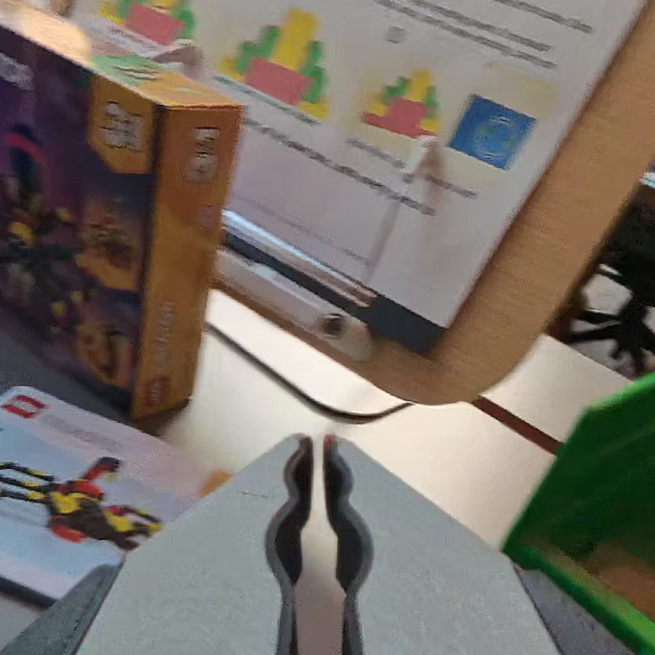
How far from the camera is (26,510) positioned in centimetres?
25.3

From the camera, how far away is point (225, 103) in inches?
11.83

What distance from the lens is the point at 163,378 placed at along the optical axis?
0.333 meters

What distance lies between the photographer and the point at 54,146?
1.020ft

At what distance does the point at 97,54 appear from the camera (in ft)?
1.028

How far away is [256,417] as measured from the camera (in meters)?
0.361

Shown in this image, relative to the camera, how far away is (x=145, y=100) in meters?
0.277

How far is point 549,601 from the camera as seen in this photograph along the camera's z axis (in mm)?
84

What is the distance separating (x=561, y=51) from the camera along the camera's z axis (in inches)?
12.80
